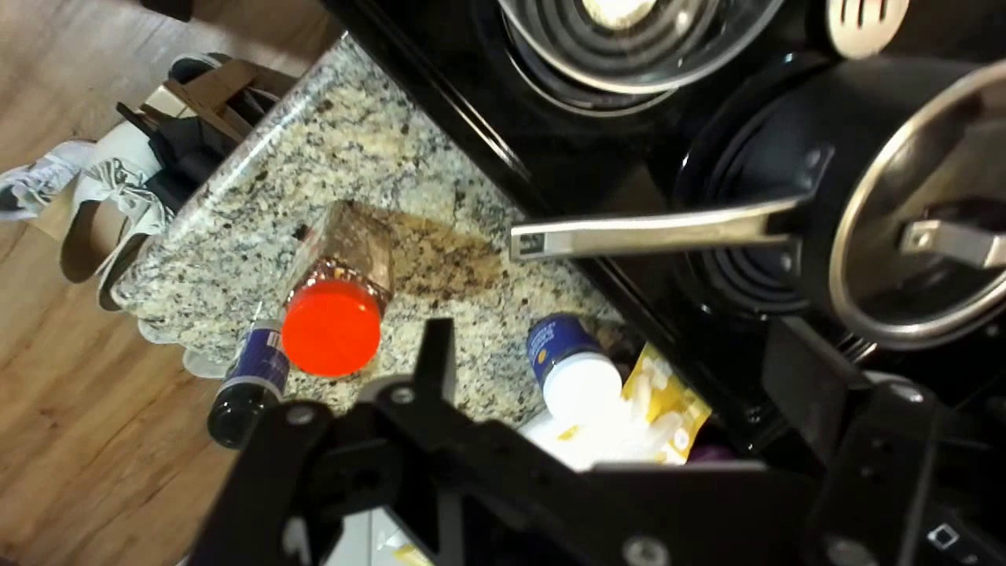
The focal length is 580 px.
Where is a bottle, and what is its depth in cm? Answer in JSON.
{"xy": [340, 272], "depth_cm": 35.2}
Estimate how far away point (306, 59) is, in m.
1.165
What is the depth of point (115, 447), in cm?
150.7
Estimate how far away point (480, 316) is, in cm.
52.4
